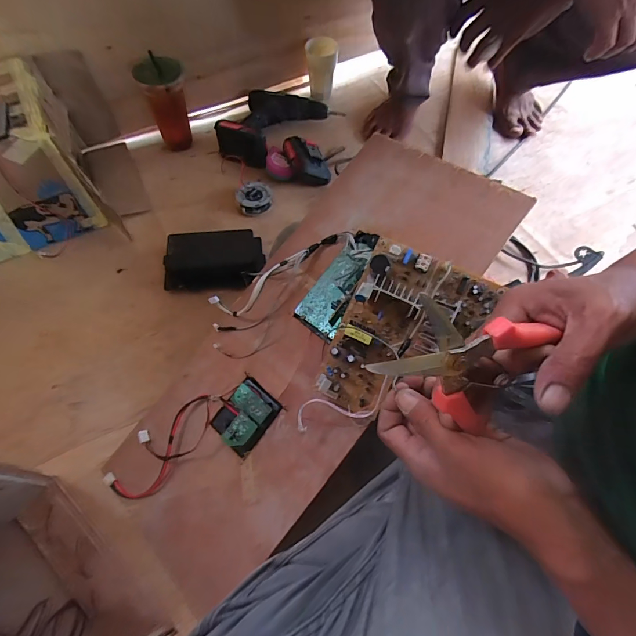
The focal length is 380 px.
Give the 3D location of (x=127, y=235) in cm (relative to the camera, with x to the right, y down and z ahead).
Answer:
(-34.6, -15.0, 68.2)

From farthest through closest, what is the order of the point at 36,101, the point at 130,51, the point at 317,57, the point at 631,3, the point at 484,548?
1. the point at 317,57
2. the point at 130,51
3. the point at 36,101
4. the point at 631,3
5. the point at 484,548

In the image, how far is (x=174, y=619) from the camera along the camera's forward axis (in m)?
0.44

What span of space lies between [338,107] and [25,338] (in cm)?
83.1

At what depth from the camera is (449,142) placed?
0.81 meters

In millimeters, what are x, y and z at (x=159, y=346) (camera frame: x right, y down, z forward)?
(-256, 46, 605)

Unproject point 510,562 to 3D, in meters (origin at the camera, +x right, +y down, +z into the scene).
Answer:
(0.163, 0.208, 0.318)

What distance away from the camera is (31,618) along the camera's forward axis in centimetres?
41.5

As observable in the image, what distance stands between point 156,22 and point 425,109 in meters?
0.56

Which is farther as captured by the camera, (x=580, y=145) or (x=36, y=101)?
(x=580, y=145)

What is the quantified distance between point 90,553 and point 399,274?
19.70 inches

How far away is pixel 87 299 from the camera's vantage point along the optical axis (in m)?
0.65

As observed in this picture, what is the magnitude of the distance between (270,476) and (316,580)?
149mm

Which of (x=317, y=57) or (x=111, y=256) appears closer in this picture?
(x=111, y=256)

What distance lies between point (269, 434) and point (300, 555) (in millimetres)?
146

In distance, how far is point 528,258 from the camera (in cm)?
69.2

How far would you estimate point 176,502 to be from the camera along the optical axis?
0.47 metres

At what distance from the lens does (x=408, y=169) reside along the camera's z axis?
516mm

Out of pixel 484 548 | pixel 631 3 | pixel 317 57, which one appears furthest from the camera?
pixel 317 57

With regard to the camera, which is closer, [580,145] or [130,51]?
[130,51]

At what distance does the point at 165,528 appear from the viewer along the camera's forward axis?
1.498 ft

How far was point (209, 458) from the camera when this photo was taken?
0.47 m

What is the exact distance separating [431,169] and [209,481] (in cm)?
49.4
